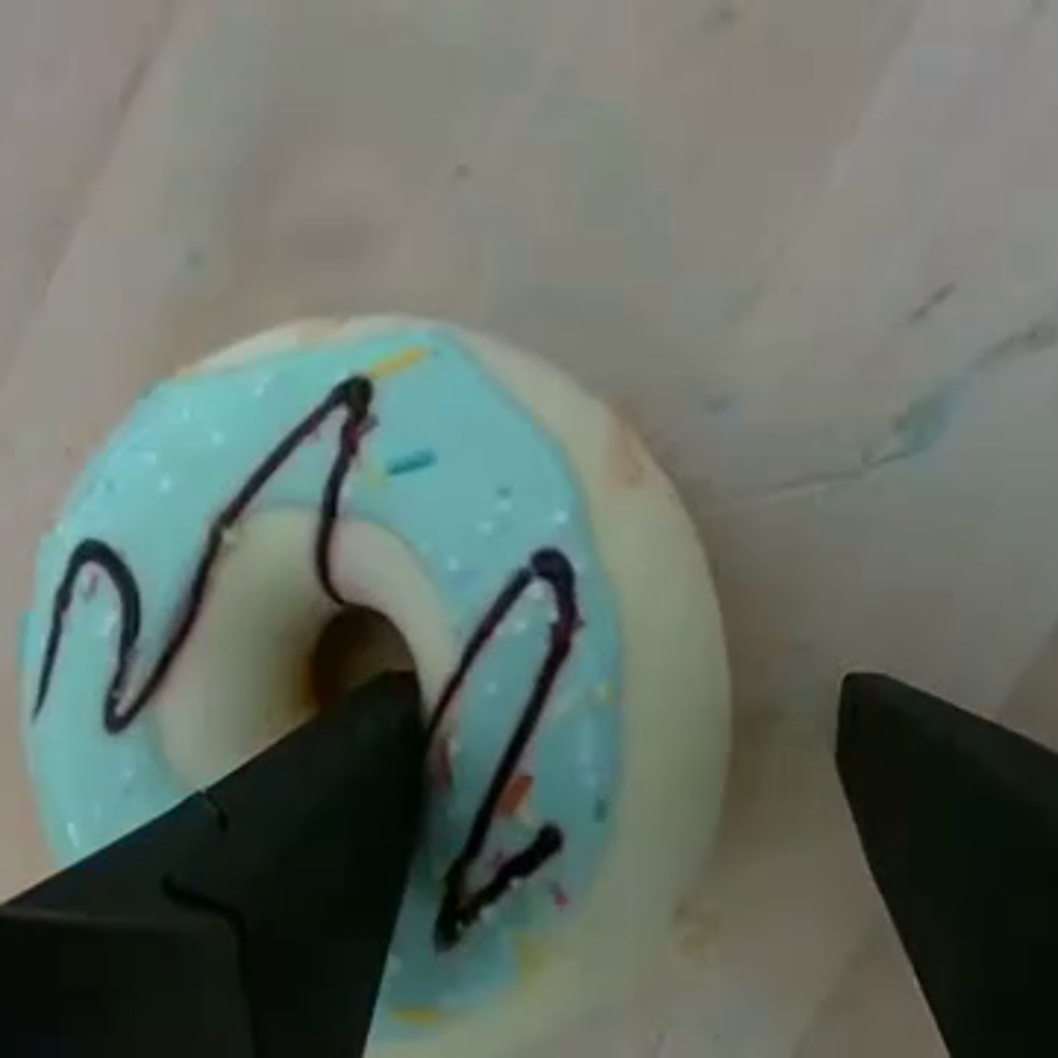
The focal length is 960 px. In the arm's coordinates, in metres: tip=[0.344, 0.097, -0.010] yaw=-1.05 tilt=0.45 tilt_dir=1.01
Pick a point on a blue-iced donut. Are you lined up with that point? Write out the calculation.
Blue-iced donut: pixel (371, 662)
Going straight down, the gripper lands at: (627, 704)
Error right in the image ~ -0.027 m
Error up in the image ~ 0.005 m
Image right, in the arm's axes = (cos(yaw), sin(yaw)) = (cos(-1.05), sin(-1.05)) = (0.498, -0.867)
Image up, in the arm's axes = (-sin(yaw), cos(yaw)) = (0.867, 0.498)
Move = error right * image right + error up * image up = -0.027 * (0.498, -0.867) + 0.005 * (0.867, 0.498) = (-0.009, 0.026) m
New position = tip + move = (0.344, 0.097) + (-0.009, 0.026) = (0.335, 0.123) m
Distance to move = sqrt((-0.009)**2 + 0.026**2) = 0.028 m
Lined up (within 0.02 m)? 0.028 >= 0.02, so no
